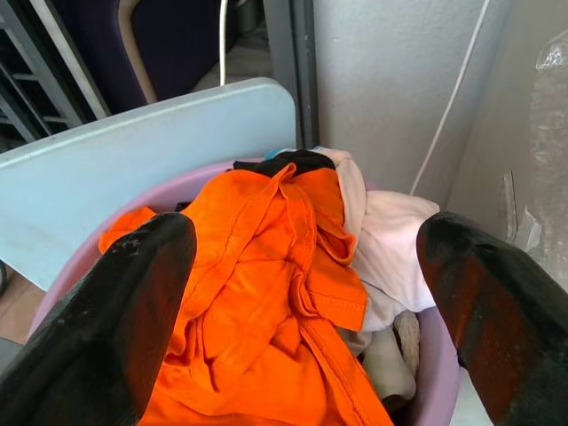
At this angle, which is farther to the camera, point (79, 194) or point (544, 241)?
point (79, 194)

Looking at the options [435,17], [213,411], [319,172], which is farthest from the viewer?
[435,17]

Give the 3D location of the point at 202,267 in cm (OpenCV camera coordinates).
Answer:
(-5.8, 3.8, 25.5)

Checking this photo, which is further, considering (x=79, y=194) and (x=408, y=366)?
(x=79, y=194)

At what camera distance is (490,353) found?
0.07 meters

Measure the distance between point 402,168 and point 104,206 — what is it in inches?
27.56

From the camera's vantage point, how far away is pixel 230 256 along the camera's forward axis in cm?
25.2

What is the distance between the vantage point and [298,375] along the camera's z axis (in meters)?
0.23

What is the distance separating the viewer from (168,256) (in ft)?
0.27

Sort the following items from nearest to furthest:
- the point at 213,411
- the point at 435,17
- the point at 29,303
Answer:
1. the point at 213,411
2. the point at 435,17
3. the point at 29,303

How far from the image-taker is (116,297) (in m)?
0.06

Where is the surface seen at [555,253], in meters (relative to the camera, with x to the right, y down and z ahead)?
(0.169, 0.025, 0.225)

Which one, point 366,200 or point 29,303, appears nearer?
point 366,200

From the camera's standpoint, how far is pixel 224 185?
28.6 centimetres

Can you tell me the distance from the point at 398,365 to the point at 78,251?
0.945ft

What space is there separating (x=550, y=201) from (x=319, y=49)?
0.62 m

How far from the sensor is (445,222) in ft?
0.31

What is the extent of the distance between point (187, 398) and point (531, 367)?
0.21 m

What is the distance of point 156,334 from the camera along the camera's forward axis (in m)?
0.07

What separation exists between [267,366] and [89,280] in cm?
18.3

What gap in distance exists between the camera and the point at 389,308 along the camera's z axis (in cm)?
27.7

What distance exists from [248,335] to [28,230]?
0.979ft

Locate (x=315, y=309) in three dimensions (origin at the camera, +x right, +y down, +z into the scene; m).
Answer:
(0.021, 0.065, 0.247)
